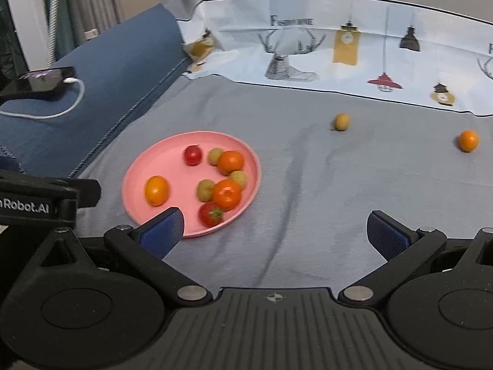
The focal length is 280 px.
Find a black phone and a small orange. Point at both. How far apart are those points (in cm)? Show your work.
Black phone: at (44, 85), depth ≈ 32.0 cm
Small orange: at (231, 160), depth ≈ 39.0 cm
Gap across the image ≈ 31.6 cm
Depth gap = 39.0 - 32.0 = 7.0 cm
Distance = sqrt(gap across the image^2 + depth gap^2) = sqrt(31.6^2 + 7.0^2) = 32.4 cm
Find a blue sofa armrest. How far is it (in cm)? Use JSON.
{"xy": [126, 68], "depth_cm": 47.0}
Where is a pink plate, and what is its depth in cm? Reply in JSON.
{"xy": [162, 158], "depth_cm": 41.9}
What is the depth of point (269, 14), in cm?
67.0
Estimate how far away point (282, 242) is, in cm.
31.3
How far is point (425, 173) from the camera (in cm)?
38.9
